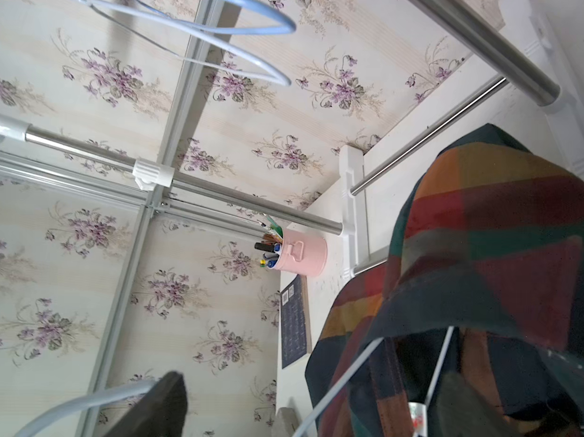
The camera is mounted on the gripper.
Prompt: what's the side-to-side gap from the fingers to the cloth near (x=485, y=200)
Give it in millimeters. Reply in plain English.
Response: The lateral shift required before the jaws line up with the cloth near (x=485, y=200) is 122 millimeters right.

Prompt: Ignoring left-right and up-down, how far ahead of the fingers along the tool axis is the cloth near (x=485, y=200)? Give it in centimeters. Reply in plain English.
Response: Ignoring sideways offset, the cloth near (x=485, y=200) is ahead of the fingertips along the gripper's pointing direction by 14 centimeters.

